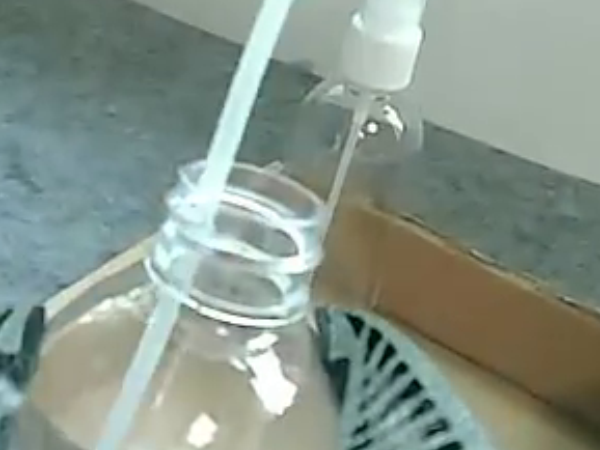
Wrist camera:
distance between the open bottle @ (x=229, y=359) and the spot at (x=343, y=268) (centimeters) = 21.8
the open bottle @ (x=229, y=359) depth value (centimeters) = 11.0
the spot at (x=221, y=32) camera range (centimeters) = 54.1
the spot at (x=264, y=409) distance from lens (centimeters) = 10.9
